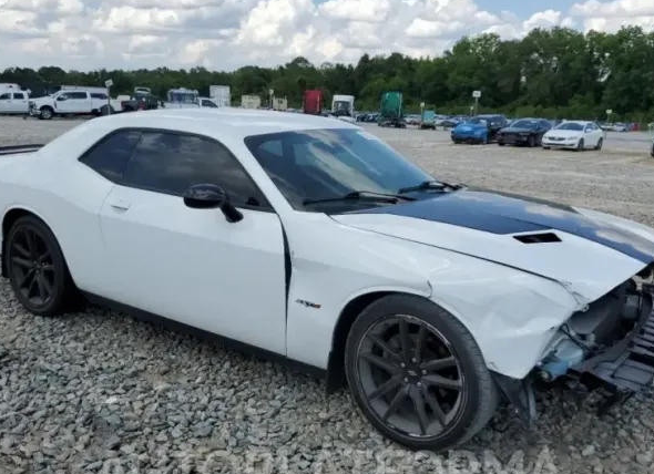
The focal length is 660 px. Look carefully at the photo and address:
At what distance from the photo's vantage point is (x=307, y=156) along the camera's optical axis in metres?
3.76

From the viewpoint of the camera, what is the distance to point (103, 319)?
4641 millimetres

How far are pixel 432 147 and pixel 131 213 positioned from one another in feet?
80.7

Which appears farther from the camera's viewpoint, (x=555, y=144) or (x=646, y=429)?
(x=555, y=144)

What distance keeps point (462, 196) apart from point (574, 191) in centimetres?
1047

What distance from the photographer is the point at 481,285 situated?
2.75 m

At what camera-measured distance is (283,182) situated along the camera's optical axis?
3488mm

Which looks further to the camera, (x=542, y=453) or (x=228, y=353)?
(x=228, y=353)

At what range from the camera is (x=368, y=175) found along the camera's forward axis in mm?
3872

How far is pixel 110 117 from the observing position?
4.45 metres

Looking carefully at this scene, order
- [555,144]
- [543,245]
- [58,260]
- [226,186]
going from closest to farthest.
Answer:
[543,245]
[226,186]
[58,260]
[555,144]

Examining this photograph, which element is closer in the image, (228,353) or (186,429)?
(186,429)

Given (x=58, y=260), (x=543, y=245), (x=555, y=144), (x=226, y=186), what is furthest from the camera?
(x=555, y=144)

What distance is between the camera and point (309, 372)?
336cm

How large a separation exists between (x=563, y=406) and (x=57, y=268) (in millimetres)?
3267

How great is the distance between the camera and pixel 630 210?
428 inches

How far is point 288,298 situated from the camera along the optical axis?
10.8ft

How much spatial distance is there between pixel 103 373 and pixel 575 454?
260 cm

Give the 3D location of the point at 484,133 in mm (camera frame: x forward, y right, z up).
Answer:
(30595, 7352, 4823)

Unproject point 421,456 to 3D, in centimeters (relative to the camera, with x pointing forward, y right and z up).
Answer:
(301, 44, -101)

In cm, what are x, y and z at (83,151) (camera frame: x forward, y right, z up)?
(432, -160, 56)

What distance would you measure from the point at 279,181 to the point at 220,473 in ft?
4.87

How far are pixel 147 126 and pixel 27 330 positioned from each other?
1.61 meters
